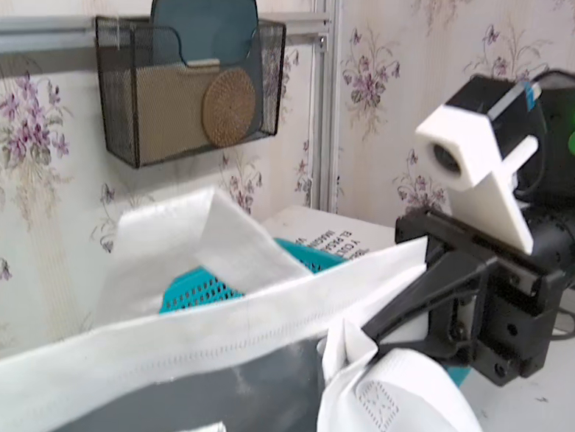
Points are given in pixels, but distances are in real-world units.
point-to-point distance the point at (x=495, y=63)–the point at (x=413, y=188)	233 millimeters
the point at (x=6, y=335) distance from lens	586 millimeters
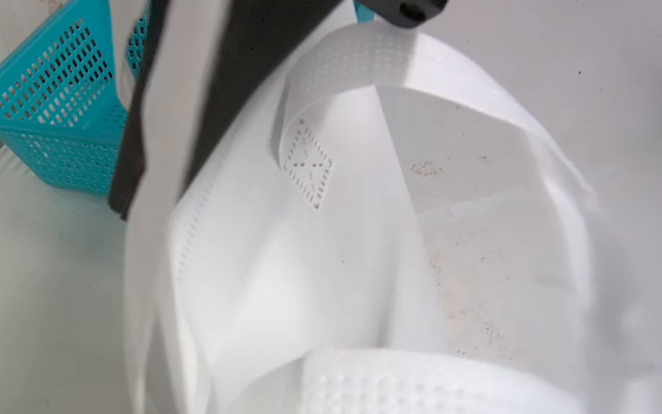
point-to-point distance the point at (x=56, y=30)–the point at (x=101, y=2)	74 millimeters
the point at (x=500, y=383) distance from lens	86 millimeters
